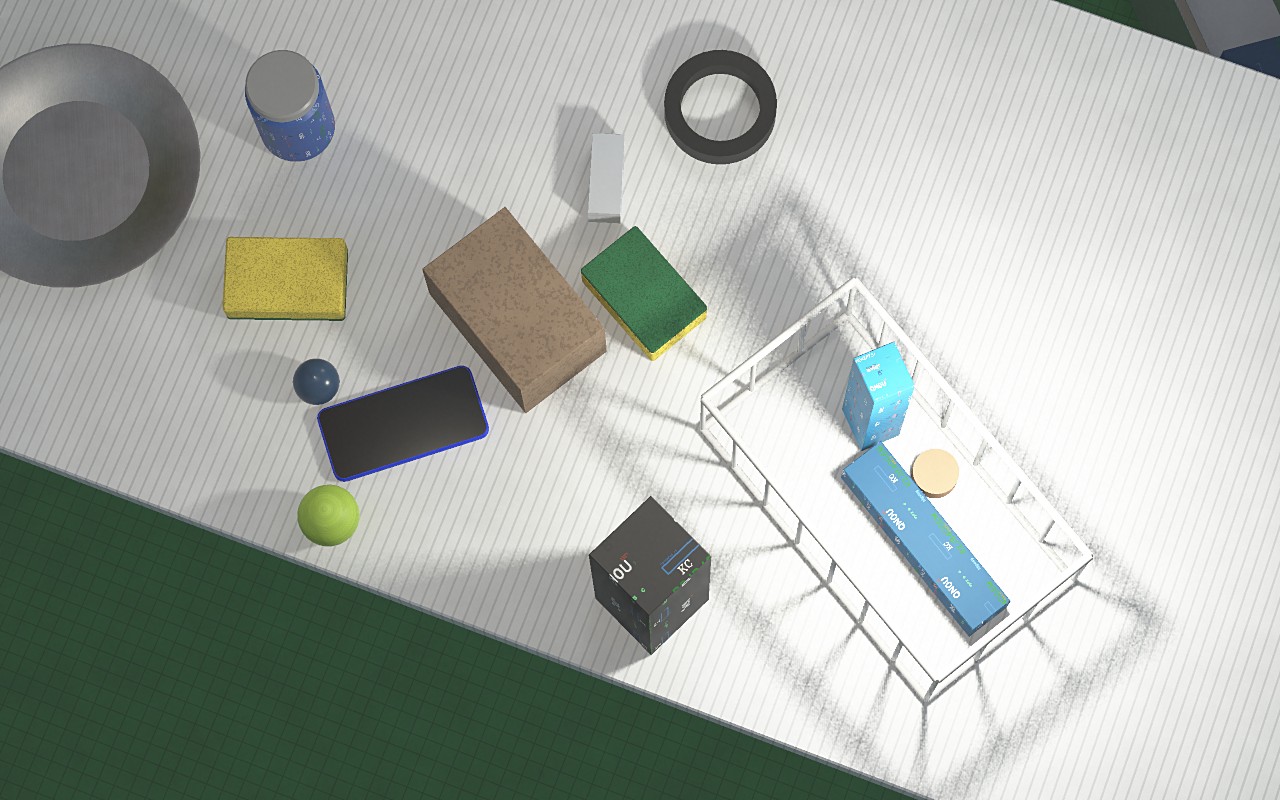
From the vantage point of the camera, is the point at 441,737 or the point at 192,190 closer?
the point at 192,190

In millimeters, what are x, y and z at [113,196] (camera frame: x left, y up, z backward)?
(500, 193, -2779)

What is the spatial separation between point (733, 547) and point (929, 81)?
492 millimetres

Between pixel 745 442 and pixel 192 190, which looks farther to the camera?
pixel 192 190

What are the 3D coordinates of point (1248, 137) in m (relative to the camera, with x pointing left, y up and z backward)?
(-0.579, 0.250, -2.783)

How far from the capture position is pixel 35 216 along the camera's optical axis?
9.106 ft

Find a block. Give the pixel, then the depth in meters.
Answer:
[606, 178], 2.751 meters

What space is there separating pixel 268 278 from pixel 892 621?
668mm

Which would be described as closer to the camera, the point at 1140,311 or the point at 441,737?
the point at 1140,311

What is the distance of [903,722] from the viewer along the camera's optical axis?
2.653m

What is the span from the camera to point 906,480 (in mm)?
2670

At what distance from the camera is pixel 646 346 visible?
106.48 inches

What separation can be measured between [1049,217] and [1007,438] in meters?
0.219

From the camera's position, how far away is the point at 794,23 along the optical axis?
2.817m

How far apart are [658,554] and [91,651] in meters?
1.080

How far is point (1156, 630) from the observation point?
2.670 metres

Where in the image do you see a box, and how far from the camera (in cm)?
[877, 395], 253.3 cm

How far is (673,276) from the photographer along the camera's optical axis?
8.924ft

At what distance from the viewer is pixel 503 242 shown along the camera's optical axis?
2.678 m
